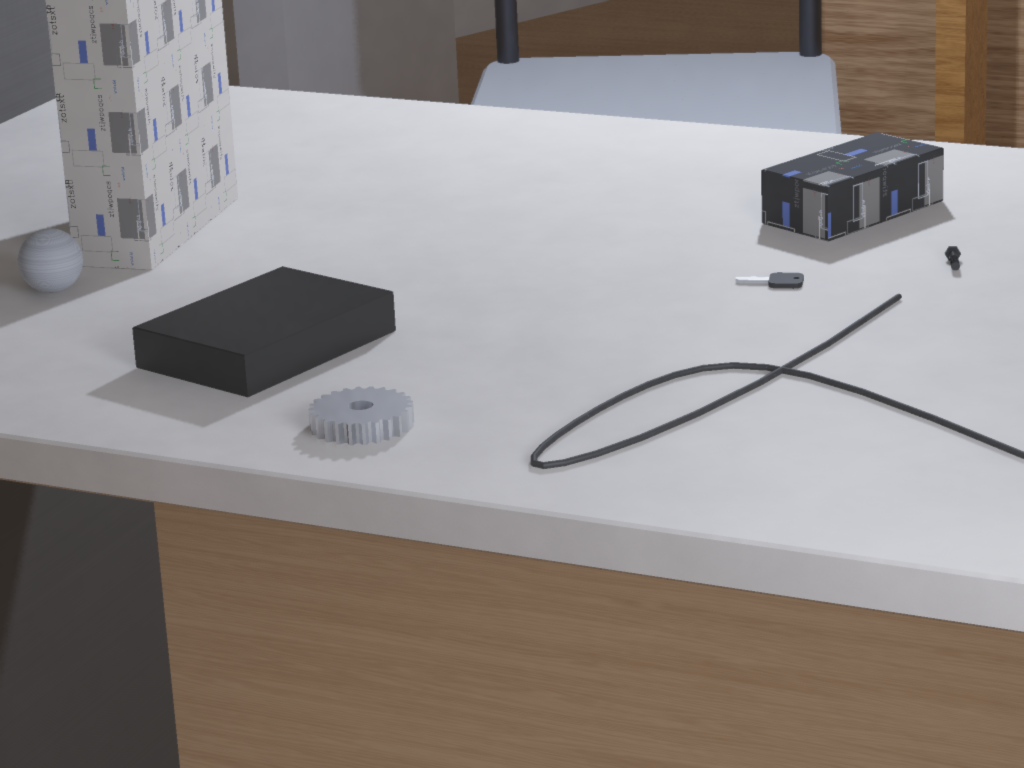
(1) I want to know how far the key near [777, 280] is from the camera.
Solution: 5.9 feet.
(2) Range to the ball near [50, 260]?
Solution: 6.0 feet.
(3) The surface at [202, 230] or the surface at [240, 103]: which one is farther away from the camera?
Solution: The surface at [240, 103].
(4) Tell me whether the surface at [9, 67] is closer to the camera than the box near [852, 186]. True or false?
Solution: False.
